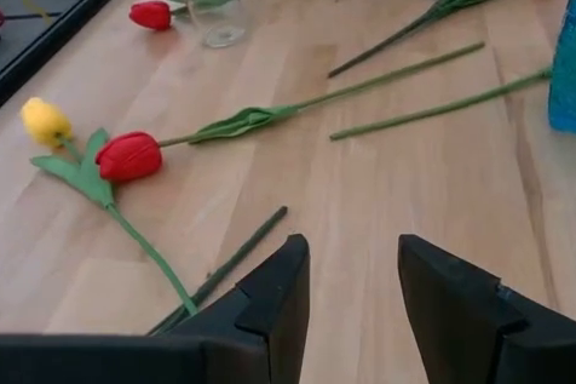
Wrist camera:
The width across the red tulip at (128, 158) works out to 4 centimeters.
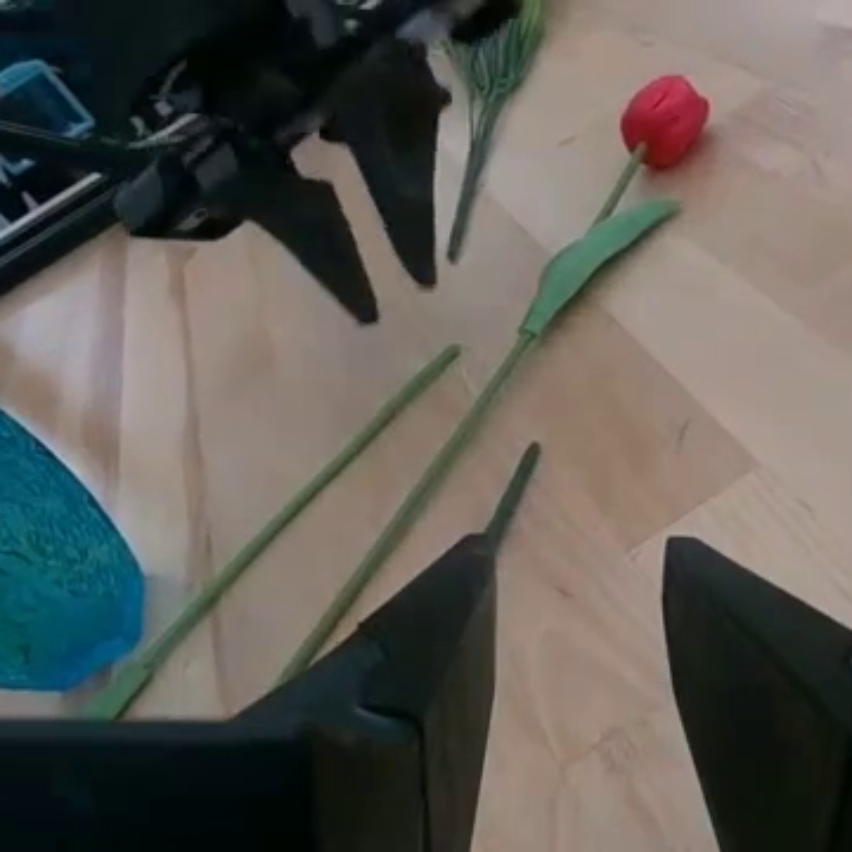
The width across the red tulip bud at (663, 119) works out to 4 centimeters.
